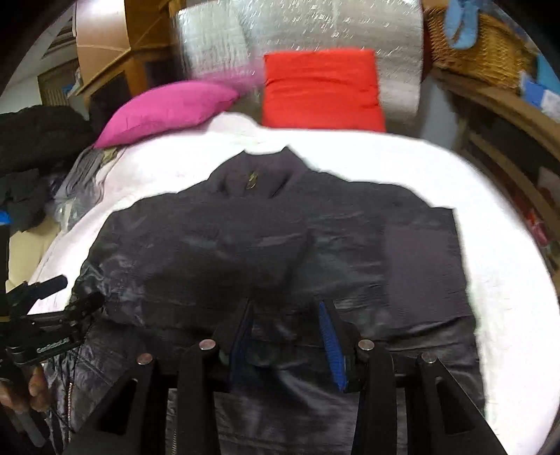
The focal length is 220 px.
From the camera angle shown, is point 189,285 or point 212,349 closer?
point 212,349

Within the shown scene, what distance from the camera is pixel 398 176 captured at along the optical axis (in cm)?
29.2

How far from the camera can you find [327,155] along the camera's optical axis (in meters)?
0.346

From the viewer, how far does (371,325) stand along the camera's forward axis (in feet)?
0.425

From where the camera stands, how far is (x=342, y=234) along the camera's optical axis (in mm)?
183

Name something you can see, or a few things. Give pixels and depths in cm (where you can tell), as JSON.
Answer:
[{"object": "jacket", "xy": [280, 238], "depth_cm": 19.0}, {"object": "wooden shelf", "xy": [507, 147]}, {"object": "wicker basket", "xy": [479, 49]}]

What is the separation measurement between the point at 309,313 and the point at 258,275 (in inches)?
2.02

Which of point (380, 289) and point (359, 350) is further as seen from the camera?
point (380, 289)

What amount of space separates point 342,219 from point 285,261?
6.8cm

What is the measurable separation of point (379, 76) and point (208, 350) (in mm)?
918

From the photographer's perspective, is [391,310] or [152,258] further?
[152,258]

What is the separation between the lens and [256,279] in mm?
165

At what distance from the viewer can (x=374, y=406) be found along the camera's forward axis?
4.2cm

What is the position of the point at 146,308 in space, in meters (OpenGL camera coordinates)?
(-0.122, -0.056, -0.156)

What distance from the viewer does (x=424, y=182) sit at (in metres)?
0.278

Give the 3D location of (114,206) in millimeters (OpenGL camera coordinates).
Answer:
(-353, 80, -339)

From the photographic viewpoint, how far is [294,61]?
0.522 m

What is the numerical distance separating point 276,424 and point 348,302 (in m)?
0.096
